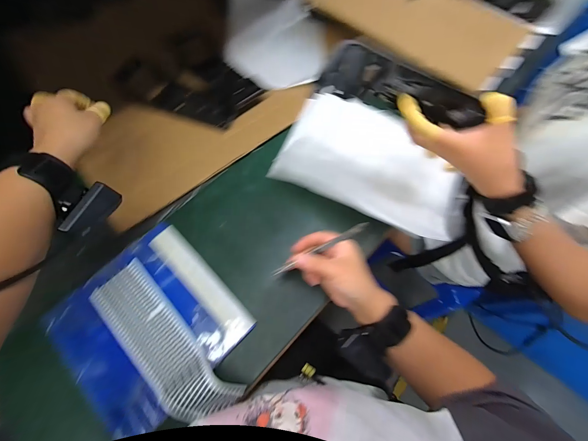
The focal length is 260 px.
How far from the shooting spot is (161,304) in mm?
363

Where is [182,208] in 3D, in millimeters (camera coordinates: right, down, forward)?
(-180, -20, 417)

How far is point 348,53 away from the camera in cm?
32.1

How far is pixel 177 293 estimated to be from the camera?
37.3 cm

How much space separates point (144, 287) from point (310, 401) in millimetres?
275

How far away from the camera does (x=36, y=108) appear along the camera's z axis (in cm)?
34.3

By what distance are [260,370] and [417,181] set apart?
38.2 cm

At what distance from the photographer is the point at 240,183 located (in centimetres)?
42.4

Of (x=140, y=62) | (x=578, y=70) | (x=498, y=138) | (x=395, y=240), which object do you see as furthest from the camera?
(x=395, y=240)

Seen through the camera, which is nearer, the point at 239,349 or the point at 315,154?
the point at 239,349

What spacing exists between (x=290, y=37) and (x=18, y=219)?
2.005 ft

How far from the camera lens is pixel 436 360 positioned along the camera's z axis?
0.318m

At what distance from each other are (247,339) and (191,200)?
0.758 ft

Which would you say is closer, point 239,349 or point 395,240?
point 239,349

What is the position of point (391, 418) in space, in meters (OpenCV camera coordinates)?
(0.091, 0.185, 0.242)

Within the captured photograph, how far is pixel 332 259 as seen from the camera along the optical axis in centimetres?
32.9

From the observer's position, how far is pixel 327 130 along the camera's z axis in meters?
0.457

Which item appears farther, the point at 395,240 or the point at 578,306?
the point at 395,240

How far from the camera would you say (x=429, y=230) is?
35.8 centimetres

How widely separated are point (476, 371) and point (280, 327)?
0.818 ft

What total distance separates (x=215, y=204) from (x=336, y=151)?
0.220 meters

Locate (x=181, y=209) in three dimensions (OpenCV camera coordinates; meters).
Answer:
(-0.181, -0.018, 0.416)

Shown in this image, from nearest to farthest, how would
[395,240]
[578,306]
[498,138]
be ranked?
[498,138] < [578,306] < [395,240]
